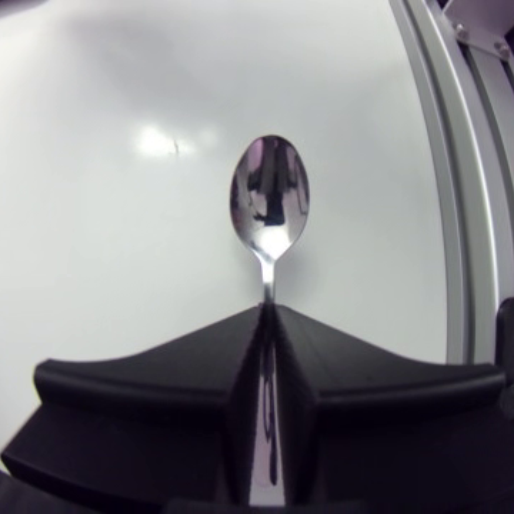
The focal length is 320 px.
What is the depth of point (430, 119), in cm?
17.4
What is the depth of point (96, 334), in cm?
13.3
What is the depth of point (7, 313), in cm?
12.8
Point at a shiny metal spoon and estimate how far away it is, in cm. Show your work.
Location: (271, 179)
Edge pixels: (233, 219), (306, 219)
Size in the image = 306 - 233 = 73 px
Real size ~ 2.6 cm
Distance from the camera = focal length * real size / size in the image = 320 * 2.6 / 73 = 11.4 cm
